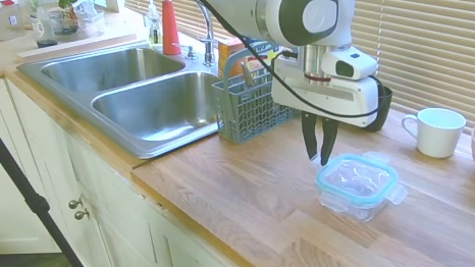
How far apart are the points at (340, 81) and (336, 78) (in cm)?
0.8
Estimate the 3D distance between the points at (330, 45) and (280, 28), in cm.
11.2
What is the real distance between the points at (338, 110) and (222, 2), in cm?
24.7
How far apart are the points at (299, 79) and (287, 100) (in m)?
0.047
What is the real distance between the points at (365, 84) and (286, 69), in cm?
15.4
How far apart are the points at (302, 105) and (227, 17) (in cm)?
20.0
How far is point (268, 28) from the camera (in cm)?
54.6
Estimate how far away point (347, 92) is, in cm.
64.0
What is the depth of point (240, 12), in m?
0.573
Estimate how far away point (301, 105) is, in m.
0.705
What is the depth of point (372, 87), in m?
0.624
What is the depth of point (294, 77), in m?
0.698
